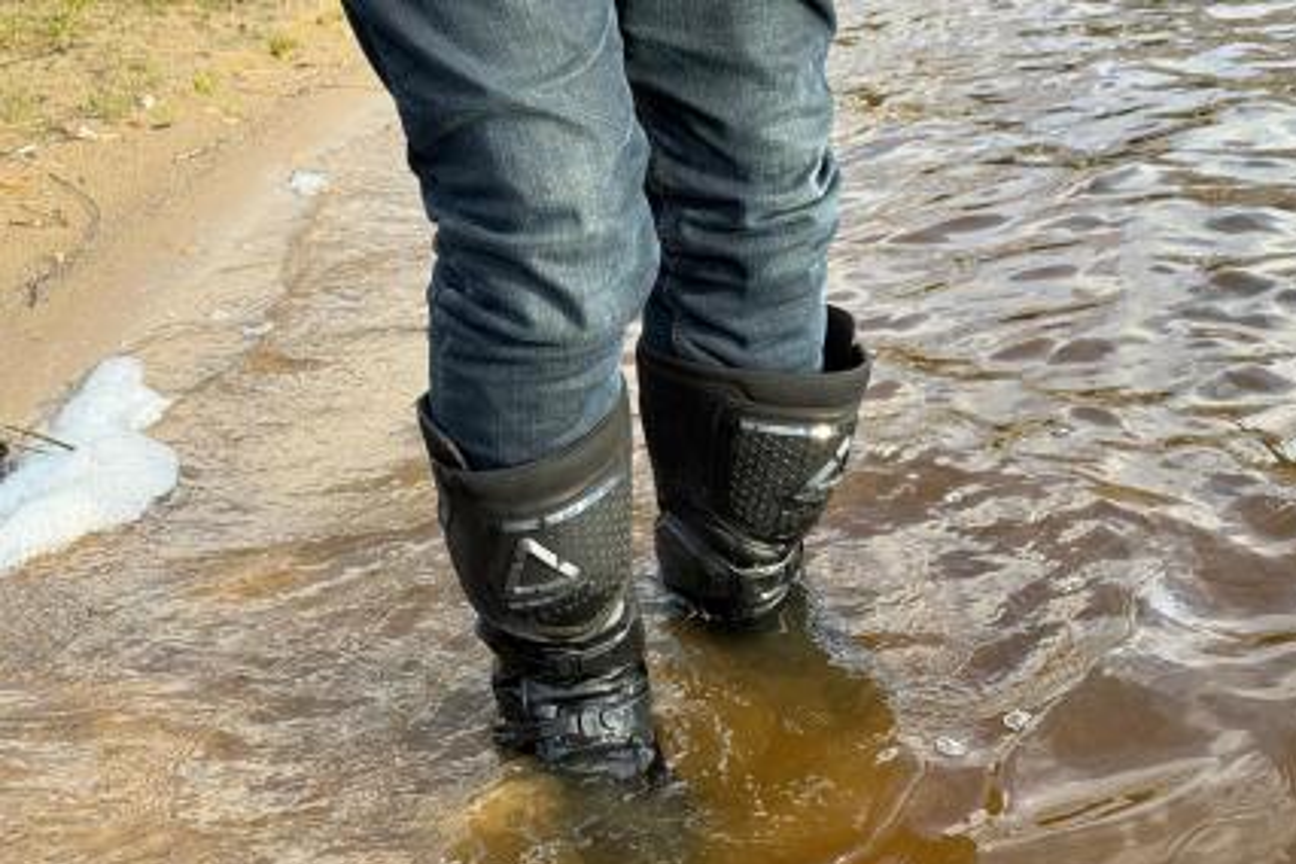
depth to the black motorcycle boot at (x=555, y=594) = 1.8 m.
